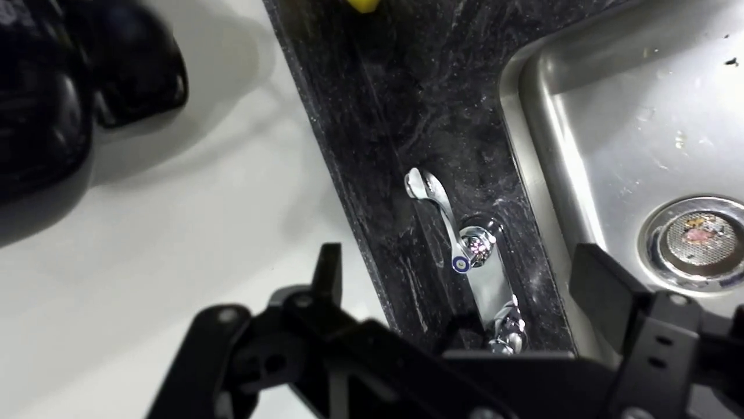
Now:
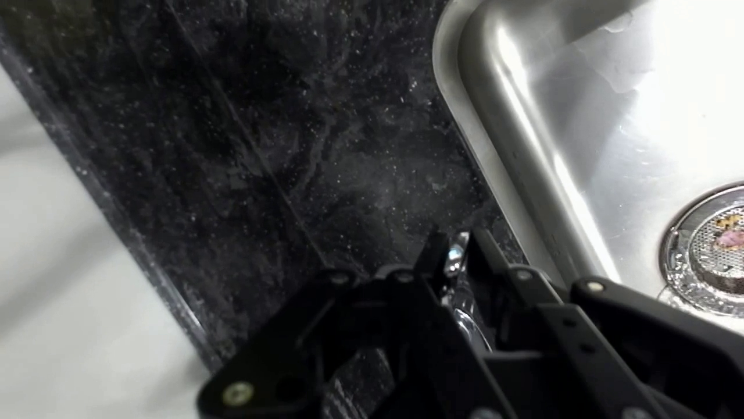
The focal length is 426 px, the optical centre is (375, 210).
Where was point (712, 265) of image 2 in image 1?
[679, 252]
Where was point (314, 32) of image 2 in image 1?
[432, 59]
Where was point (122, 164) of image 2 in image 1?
[329, 118]
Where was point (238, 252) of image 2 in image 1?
[370, 175]
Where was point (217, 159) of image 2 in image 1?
[366, 122]
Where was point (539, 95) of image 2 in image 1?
[570, 112]
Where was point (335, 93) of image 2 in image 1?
[437, 95]
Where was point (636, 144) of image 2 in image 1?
[633, 156]
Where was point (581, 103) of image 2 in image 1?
[599, 122]
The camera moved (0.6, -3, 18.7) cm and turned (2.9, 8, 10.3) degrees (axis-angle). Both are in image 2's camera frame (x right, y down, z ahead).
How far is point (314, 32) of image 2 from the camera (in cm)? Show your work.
In image 1: (432, 59)
Lens distortion: small
Without the rotation = (432, 59) rotated by (-2.9, -8, -10.3) degrees = (347, 81)
Disparity in y = 81 − 32 = 49 px
Pixels from centre = 81 − 210 = -129 px
Depth = (focal length × move down − pixels from centre × move ahead) / disparity = (426 × (-3) − (-129) × 18.7) / 49 = (-1278 − (-2412.3)) / 49 = 1134.3 / 49 = 23.1 cm
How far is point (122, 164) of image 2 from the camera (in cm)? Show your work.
In image 1: (329, 118)
Lens distortion: small
Without the rotation = (329, 118) rotated by (-2.9, -8, -10.3) degrees = (254, 153)
Disparity in x = 254 − 122 = 132 px
Pixels from centre = 254 − 375 = -121 px
Depth = (focal length × move right − pixels from centre × move ahead) / disparity = (426 × 0.6 − (-121) × 18.7) / 132 = (255.6 − (-2262.7)) / 132 = 2518.3 / 132 = 19.1 cm
